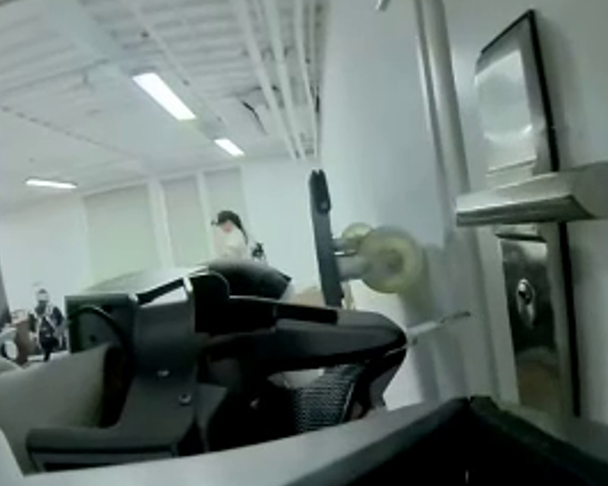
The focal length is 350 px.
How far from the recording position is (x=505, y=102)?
0.196 m

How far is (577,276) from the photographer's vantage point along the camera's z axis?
167mm

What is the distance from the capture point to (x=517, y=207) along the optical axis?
12.3cm

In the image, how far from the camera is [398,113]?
61.9 centimetres

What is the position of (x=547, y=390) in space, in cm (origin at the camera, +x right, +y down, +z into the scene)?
(16.9, 11.8, 20.4)

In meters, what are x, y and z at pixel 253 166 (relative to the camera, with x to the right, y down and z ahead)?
(-0.828, -1.198, 5.819)

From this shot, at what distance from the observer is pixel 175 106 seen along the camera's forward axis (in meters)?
3.284

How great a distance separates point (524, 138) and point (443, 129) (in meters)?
0.193

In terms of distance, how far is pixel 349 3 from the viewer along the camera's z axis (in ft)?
3.458

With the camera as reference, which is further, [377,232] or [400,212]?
[400,212]

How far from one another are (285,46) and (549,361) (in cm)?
269.2

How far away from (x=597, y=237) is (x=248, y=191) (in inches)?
227.34

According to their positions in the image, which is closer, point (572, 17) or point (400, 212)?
point (572, 17)

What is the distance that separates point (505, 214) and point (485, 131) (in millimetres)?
125

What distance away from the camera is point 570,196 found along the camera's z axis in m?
0.088

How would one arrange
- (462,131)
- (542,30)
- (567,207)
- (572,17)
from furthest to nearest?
(462,131) → (542,30) → (572,17) → (567,207)

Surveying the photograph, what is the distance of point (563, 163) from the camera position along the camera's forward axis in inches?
6.42

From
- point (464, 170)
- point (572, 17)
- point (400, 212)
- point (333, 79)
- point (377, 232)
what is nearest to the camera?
point (572, 17)

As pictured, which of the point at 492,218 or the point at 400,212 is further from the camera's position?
the point at 400,212

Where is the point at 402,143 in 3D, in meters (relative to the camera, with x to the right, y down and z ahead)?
(0.173, -0.187, 0.617)

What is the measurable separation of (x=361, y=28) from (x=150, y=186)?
6.183 m

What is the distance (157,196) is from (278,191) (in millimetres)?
2254

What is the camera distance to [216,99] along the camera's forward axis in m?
3.745
